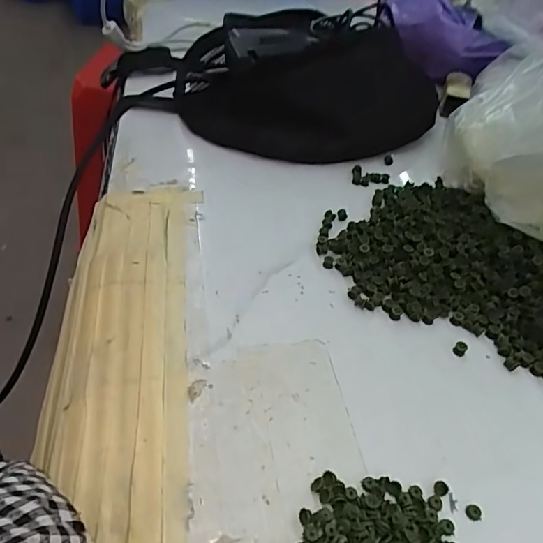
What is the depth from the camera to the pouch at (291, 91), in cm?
43.9
